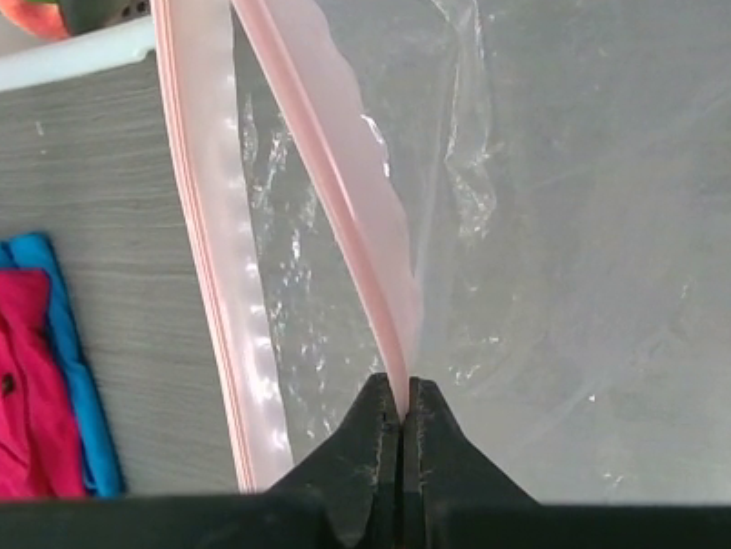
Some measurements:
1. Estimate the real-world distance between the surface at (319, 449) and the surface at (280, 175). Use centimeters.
32.5 centimeters
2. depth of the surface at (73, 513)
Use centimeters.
3.6 centimeters
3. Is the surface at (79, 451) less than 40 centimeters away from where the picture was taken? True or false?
false
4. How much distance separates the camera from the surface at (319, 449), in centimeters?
9.9 centimeters
